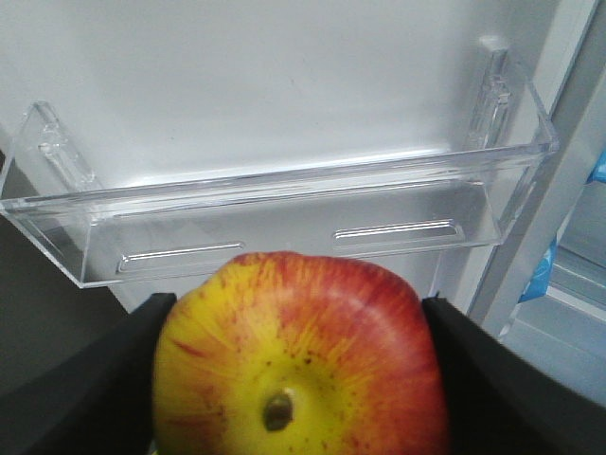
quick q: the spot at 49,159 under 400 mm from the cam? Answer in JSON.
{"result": true}
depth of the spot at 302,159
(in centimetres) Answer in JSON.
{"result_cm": 34.3}
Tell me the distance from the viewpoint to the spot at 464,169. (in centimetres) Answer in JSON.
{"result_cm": 24.0}
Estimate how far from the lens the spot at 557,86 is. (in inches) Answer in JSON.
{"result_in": 11.6}
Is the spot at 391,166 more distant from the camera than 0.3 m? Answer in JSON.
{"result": false}
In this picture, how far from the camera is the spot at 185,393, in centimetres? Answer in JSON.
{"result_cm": 8.8}
